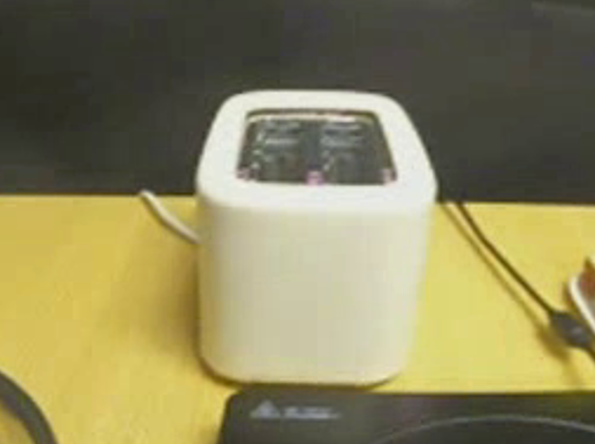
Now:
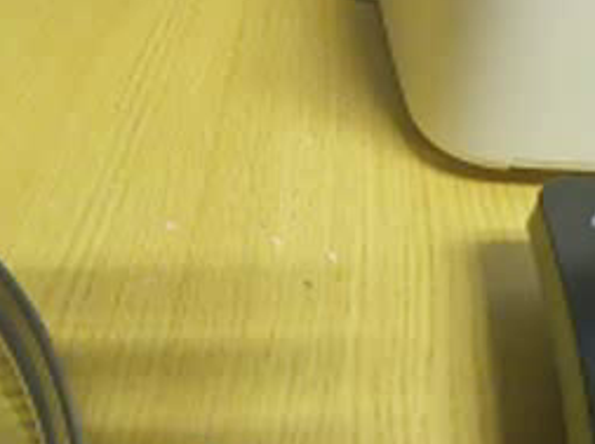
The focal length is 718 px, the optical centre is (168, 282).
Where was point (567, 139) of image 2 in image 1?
[281, 366]
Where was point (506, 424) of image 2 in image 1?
out of view
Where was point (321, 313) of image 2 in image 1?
out of view
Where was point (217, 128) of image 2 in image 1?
[79, 350]
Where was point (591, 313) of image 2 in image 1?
out of view
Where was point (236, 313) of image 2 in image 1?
out of view
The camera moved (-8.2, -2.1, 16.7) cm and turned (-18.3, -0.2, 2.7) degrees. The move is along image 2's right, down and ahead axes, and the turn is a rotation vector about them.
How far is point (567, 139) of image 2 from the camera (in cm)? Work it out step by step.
Same point in image 1: (281, 366)
Lens distortion: too large to triangulate
Depth ≈ 23.8 cm
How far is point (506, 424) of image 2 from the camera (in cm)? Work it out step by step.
Same point in image 1: out of view, so can't triangulate
Depth ≈ 19.5 cm
